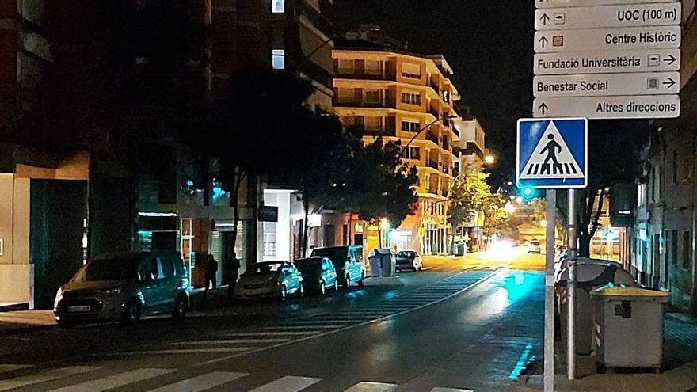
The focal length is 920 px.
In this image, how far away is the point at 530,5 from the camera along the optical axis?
3036 centimetres

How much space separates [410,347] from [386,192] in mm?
40722

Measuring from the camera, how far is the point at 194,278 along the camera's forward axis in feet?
129

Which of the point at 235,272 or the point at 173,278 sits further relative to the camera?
the point at 235,272

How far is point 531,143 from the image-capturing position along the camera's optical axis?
400 inches

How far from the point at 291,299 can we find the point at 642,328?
2243 cm

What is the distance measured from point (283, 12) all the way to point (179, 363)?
3657cm

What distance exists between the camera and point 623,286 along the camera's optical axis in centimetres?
1437

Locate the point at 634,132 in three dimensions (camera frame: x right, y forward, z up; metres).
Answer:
(12.01, 38.84, 2.67)

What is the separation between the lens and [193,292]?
3759cm

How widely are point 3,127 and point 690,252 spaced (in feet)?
69.1

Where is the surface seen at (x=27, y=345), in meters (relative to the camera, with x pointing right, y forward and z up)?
(-6.59, 18.94, -3.07)

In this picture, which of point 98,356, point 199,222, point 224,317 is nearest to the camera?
point 98,356

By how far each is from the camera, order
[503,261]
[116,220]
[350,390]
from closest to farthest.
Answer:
[350,390] < [116,220] < [503,261]

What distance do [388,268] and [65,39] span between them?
2882 centimetres

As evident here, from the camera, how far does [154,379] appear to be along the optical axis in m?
13.1

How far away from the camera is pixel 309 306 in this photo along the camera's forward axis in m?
30.8

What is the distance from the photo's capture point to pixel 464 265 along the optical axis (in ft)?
228

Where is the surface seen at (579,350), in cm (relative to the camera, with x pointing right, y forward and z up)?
(392, 1569, -262)

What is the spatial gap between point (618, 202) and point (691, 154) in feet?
72.4

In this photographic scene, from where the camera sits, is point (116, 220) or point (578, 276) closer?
point (578, 276)

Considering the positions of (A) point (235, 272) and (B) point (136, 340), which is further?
(A) point (235, 272)

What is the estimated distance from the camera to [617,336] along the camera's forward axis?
13.5 m
